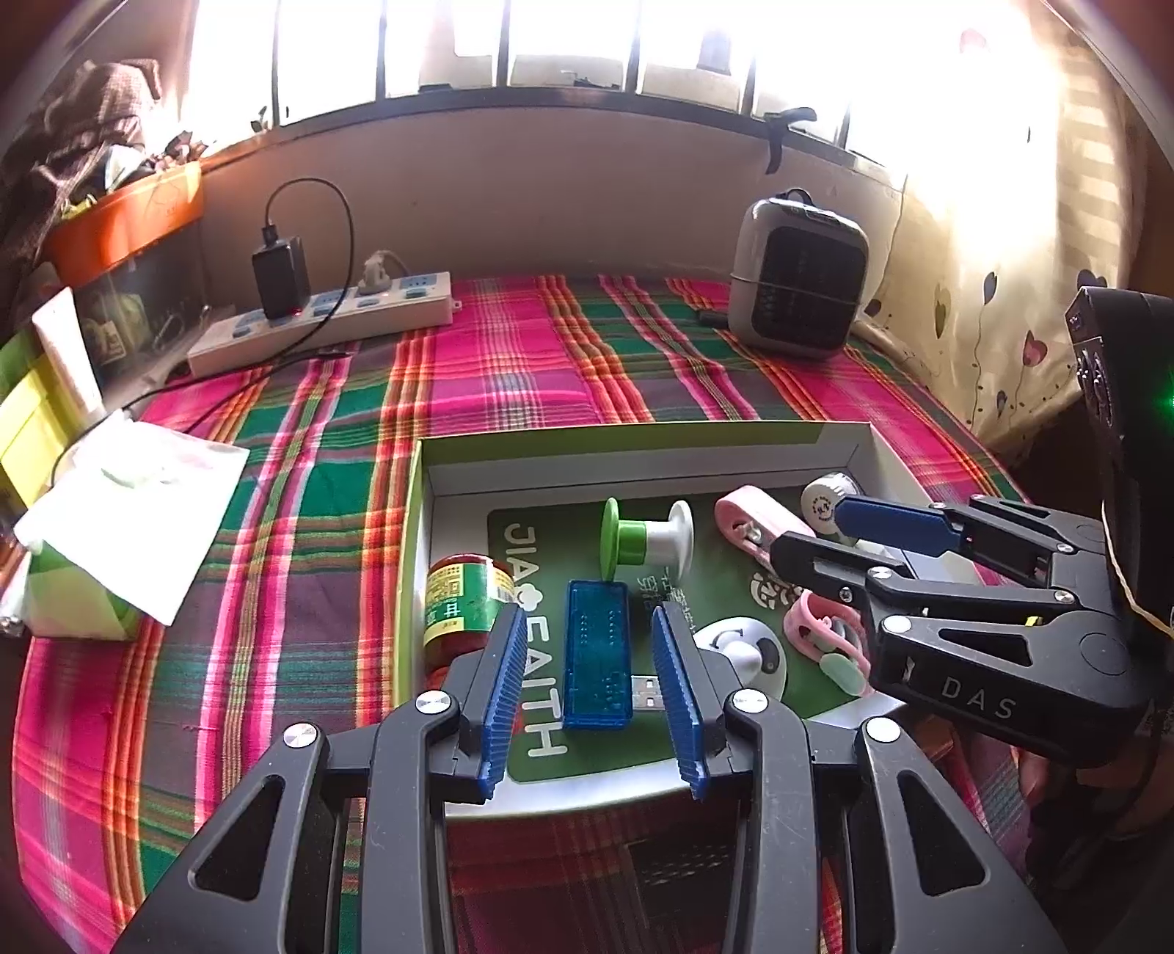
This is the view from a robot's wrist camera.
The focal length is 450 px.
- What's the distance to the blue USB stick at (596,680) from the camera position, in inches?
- Somewhere near 5.4in.
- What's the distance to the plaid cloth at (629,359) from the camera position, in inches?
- Somewhere near 12.3in.
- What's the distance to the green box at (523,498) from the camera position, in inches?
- Somewhere near 8.2in.
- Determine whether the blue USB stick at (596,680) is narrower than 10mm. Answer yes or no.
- No
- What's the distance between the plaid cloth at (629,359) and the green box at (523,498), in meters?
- Somewhere around 0.156m.
